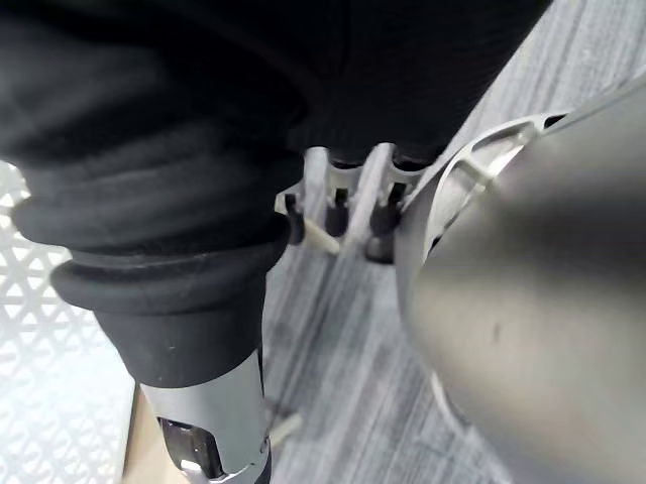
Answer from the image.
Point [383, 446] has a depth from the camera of 60 cm.
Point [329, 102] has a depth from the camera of 6 cm.
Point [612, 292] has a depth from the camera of 7 cm.
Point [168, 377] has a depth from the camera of 6 cm.
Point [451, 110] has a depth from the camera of 8 cm.
